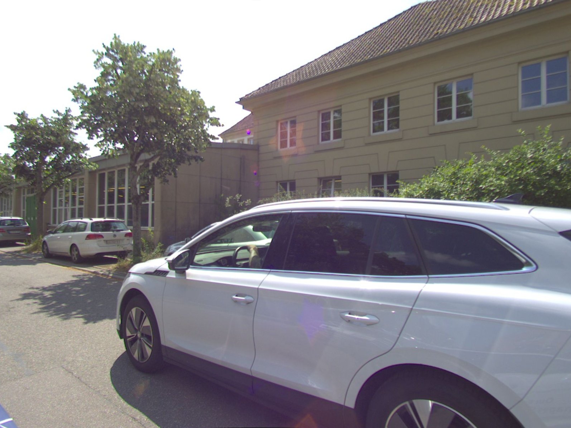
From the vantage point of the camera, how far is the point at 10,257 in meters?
14.0

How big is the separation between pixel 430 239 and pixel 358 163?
1421 centimetres

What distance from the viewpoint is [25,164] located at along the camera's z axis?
16.9 m

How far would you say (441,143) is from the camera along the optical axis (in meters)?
13.6

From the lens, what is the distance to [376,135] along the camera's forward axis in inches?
597

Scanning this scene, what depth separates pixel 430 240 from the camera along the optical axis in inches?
74.1

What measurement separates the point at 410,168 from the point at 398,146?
1.02 metres

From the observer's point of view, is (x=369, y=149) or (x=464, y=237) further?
(x=369, y=149)

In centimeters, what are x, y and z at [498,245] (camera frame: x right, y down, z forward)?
(100, 14, 176)

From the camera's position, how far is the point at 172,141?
9.78 metres

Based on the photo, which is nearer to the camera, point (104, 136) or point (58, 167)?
point (104, 136)

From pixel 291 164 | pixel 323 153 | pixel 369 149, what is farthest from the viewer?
pixel 291 164

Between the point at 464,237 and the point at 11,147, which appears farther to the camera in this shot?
the point at 11,147

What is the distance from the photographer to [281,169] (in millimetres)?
18352

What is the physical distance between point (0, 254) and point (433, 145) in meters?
18.9

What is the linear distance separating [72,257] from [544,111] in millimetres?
15687

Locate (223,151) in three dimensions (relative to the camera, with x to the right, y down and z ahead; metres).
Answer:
(-3.09, -3.01, 17.42)

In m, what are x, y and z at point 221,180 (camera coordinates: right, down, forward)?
(-3.18, -1.61, 17.29)

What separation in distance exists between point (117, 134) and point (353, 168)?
31.6ft

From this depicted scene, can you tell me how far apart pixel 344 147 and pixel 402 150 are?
258 cm

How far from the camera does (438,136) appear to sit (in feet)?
44.9

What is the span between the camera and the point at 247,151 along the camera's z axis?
61.7ft

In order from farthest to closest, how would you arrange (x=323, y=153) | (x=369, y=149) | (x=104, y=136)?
(x=323, y=153), (x=369, y=149), (x=104, y=136)
